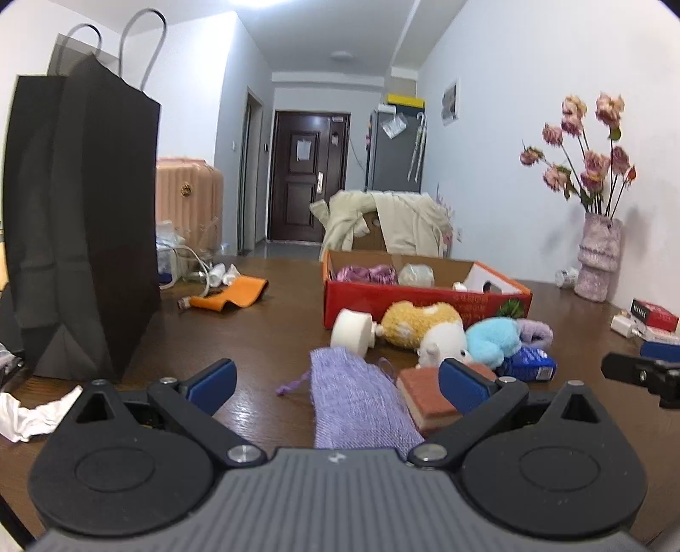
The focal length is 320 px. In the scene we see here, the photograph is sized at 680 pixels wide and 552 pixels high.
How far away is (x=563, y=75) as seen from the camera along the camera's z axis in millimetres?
786

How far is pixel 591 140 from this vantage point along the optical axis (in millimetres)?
710

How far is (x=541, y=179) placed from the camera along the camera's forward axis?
3.509ft

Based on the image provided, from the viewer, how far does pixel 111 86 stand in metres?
0.214

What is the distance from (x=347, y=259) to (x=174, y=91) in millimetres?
2930

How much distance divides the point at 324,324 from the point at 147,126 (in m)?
0.386

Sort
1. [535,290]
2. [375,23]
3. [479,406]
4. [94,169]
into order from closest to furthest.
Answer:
1. [479,406]
2. [94,169]
3. [535,290]
4. [375,23]

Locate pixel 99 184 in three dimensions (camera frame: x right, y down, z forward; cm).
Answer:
(-23.1, -9.6, 23.1)

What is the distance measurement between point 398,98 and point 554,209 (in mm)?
2602

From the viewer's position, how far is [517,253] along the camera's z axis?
1.273 metres

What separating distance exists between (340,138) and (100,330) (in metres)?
4.863

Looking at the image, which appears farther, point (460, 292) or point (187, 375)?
point (460, 292)

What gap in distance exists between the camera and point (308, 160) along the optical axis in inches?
182.58

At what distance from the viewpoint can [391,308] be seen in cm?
40.6

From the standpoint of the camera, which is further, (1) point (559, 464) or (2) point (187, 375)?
(2) point (187, 375)

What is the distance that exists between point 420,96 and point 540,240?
9.067ft

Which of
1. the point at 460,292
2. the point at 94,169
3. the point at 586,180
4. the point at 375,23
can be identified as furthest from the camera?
the point at 375,23

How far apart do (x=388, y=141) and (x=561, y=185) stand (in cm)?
256.4

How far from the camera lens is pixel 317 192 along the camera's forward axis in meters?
4.782

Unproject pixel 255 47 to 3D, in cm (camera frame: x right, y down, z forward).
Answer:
(-100.5, -284.4, 296.0)

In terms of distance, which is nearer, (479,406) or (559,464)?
(559,464)

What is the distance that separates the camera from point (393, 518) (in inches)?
1.61

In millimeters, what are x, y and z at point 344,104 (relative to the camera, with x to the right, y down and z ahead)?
(79, -2738, 4325)
